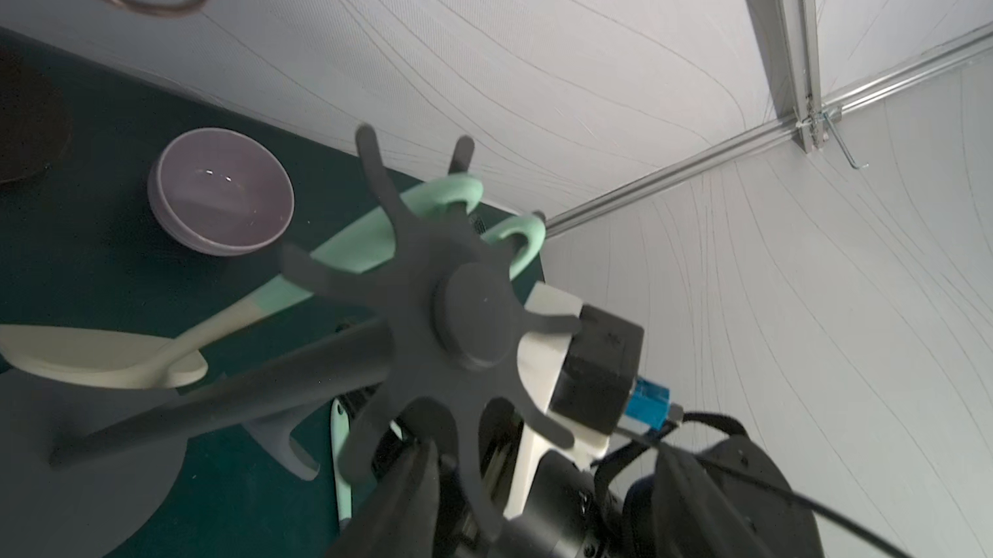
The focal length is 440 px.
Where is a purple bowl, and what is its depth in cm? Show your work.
Pixel: (221, 187)
Edge pixels: (189, 247), (253, 140)
Size in pixels = √((253 - 189)² + (247 - 140)²) = 125 px
Physical size ≈ 11.5 cm
Depth = focal length × physical size / size in pixels = 440 × 11.5 / 125 = 40.5 cm
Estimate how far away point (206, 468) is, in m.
0.377
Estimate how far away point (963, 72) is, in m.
0.687
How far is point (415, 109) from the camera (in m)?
0.575
